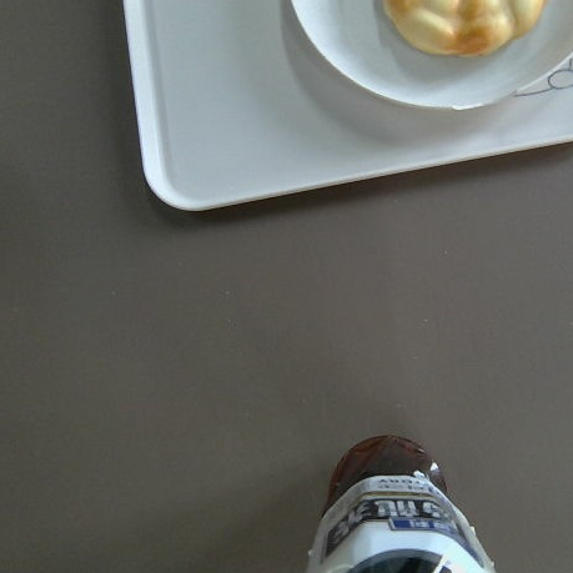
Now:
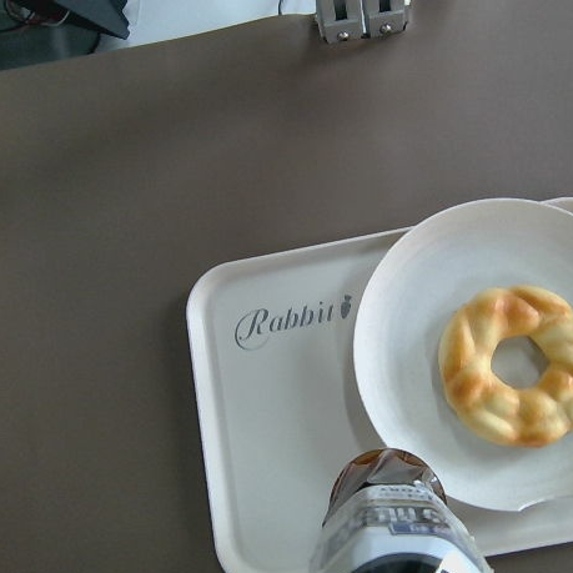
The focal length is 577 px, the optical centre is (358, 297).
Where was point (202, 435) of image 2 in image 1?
[135, 66]
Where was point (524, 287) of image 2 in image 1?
out of view
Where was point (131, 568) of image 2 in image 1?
[67, 203]
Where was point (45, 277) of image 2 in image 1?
out of view
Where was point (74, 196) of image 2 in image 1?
out of view
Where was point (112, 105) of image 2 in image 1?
out of view
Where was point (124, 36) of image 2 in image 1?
out of view
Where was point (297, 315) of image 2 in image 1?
out of view
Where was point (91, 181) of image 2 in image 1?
out of view
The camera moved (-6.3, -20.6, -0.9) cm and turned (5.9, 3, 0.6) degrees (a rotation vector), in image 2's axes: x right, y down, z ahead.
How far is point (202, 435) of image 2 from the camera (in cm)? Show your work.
In image 1: (135, 66)
Lens distortion: small
Without the rotation = (135, 66) rotated by (-5.9, -3, -0.6) degrees = (106, 131)
Disparity in y = 131 - 435 = -304 px
Pixels from centre = 131 - 297 = -166 px
Depth = (focal length * move down - pixels from centre * move ahead) / disparity = (577 * (-20.6) - (-166) * (-0.9)) / (-304) = (-11886.2 - 149.4) / (-304) = -12035.6 / (-304) = 39.6 cm
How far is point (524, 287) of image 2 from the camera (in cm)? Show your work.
In image 1: out of view, so can't triangulate
Estimated depth: about 37.9 cm
